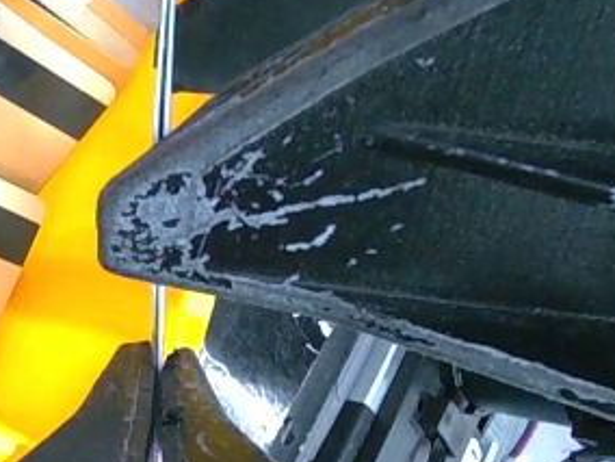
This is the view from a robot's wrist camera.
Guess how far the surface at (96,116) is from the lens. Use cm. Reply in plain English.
Looking through the camera, the surface at (96,116) is about 22.4 cm away.
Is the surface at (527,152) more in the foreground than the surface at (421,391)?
yes
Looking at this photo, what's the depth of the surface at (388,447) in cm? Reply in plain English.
In camera coordinates, the surface at (388,447) has a depth of 38.8 cm.
